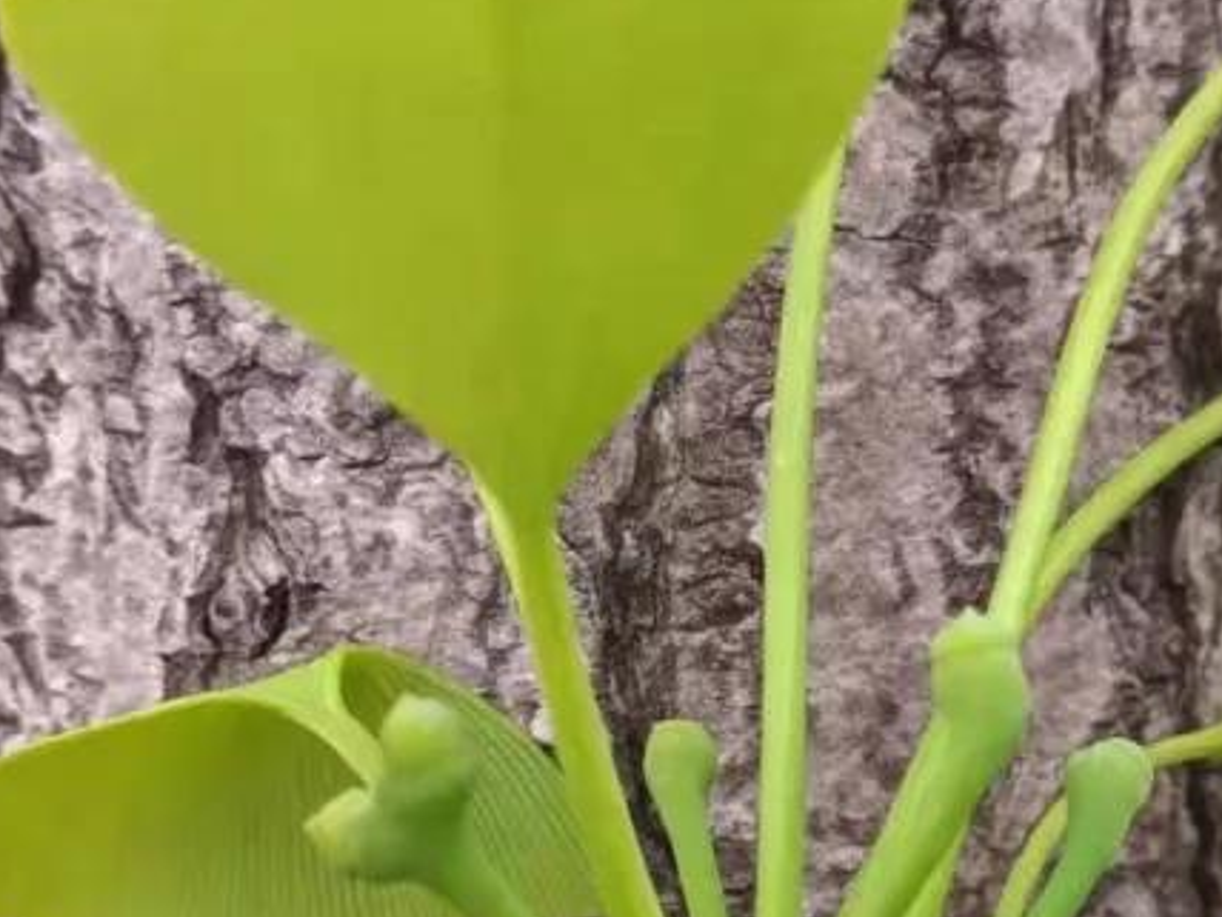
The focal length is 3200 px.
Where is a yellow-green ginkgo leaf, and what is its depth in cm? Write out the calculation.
Location: (481, 112)
Edges: (67, 121), (860, 104)
Size in pixels = √((860 − 67)² + (121 − 104)²) = 793 px
Real size ≈ 3.6 cm
Depth = focal length × real size / size in pixels = 3200 × 3.6 / 793 = 14.5 cm
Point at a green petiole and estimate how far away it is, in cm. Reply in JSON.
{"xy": [786, 612], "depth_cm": 18.2}
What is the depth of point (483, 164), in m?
0.14
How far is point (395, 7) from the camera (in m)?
0.14
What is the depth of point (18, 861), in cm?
18.7
